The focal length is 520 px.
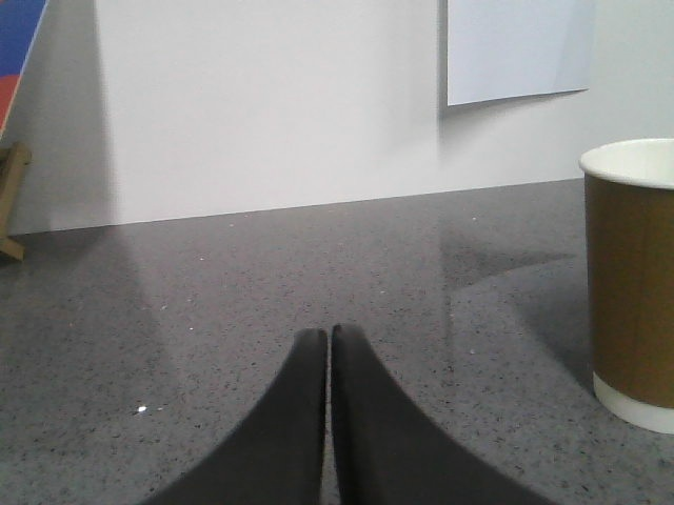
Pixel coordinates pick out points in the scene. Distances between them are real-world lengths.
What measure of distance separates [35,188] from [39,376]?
1.299 feet

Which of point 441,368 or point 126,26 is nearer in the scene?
point 441,368

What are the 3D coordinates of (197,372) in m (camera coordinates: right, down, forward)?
(-0.085, 0.096, 0.348)

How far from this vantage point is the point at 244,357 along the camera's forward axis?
0.36 metres

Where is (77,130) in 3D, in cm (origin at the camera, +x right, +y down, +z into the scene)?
(-31.3, -12.7, 65.9)

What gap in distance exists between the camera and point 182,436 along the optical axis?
11.49 inches

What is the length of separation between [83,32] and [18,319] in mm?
357

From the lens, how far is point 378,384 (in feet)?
0.29

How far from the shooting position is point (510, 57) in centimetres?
61.5

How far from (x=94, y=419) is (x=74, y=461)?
3.4cm

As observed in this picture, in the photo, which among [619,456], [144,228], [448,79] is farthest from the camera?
[144,228]

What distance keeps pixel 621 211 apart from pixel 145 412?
281mm

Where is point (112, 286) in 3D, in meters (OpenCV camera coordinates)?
(-0.205, 0.054, 0.500)

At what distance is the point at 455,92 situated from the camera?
59.9 centimetres

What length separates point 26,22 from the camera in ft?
1.60

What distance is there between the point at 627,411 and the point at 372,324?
0.17 m

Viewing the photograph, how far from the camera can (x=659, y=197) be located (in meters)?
0.22

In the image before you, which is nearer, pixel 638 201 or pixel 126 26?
pixel 638 201

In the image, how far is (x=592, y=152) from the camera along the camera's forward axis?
27.6cm

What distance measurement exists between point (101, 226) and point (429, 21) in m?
0.49

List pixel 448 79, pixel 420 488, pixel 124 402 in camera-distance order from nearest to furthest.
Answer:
pixel 420 488, pixel 124 402, pixel 448 79

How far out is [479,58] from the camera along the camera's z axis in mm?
599
